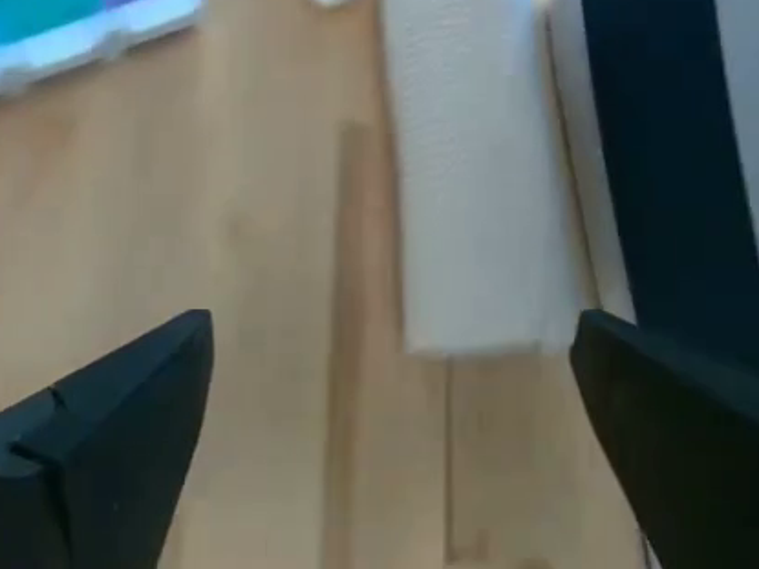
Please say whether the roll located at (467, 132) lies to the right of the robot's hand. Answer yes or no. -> yes
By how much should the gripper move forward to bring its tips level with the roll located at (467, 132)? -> Roughly 9.4 centimeters.
